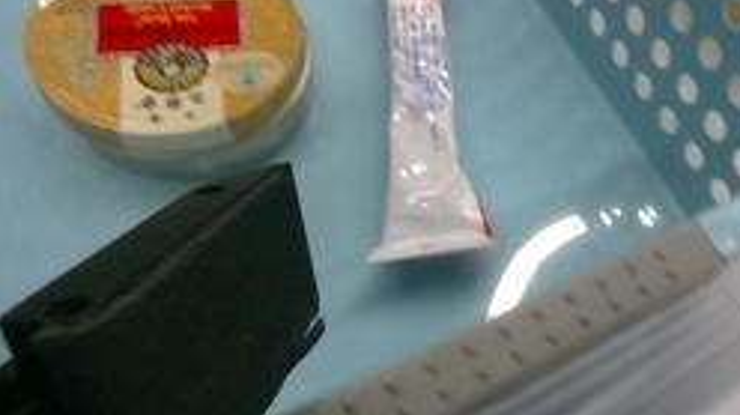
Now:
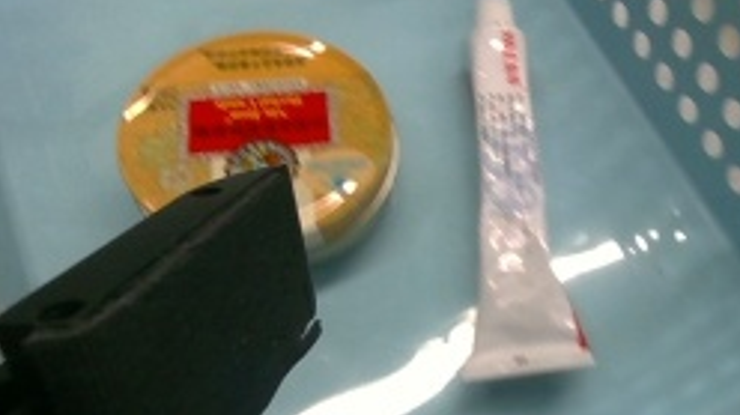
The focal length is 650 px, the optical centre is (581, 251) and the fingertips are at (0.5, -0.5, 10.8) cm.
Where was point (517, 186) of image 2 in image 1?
[427, 89]
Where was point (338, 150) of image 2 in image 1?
[248, 52]
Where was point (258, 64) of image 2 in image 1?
out of view
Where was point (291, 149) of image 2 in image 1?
[201, 51]
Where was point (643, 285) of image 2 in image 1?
[551, 186]
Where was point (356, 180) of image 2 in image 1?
[265, 79]
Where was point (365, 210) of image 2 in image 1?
[277, 110]
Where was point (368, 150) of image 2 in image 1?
[278, 52]
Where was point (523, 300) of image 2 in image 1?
[430, 193]
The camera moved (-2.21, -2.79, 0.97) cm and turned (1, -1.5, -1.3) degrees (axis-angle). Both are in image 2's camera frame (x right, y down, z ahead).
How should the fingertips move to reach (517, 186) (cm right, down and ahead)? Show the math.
In image 1: (427, 89)
Lens distortion: small
Without the rotation = (427, 89) rotated by (-1, 1.5, 1.3) degrees = (449, 99)
Disparity in y = 99 - 186 = -87 px
Pixels from centre = 99 - 251 = -152 px
Depth = (focal length * move down - pixels from centre * move ahead) / disparity = (650 * (-2.79) - (-152) * 0.97) / (-87) = (-1813.5 - (-147.44)) / (-87) = -1666.06 / (-87) = 19.2 cm
Right of the camera = (x - centre x) * depth / focal length = (517 - 581) * 19.2 / 650 = -1.9 cm
Down from the camera = (y - centre y) * depth / focal length = (186 - 251) * 19.2 / 650 = -1.9 cm
From the fingertips = (right, down, depth) - fingertips = (-1.9, -1.9, 19.2) - (0.5, -0.5, 10.8) = (-2.4, -1.4, 8.4) cm
Is that point where the fingertips would close? no
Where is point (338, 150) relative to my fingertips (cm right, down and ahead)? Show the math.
In image 1: (248, 52)
Lens distortion: small
Without the rotation = (248, 52) rotated by (-1, 1.5, 1.3) degrees = (275, 60)
Disparity in y = 60 - 150 = -90 px
Pixels from centre = 60 - 251 = -191 px
Depth = (focal length * move down - pixels from centre * move ahead) / disparity = (650 * (-2.79) - (-191) * 0.97) / (-90) = (-1813.5 - (-185.27)) / (-90) = -1628.23 / (-90) = 18.1 cm
Right of the camera = (x - centre x) * depth / focal length = (338 - 581) * 18.1 / 650 = -6.8 cm
Down from the camera = (y - centre y) * depth / focal length = (150 - 251) * 18.1 / 650 = -2.8 cm
From the fingertips = (right, down, depth) - fingertips = (-6.8, -2.8, 18.1) - (0.5, -0.5, 10.8) = (-7.3, -2.3, 7.3) cm
Is that point where the fingertips would close? no
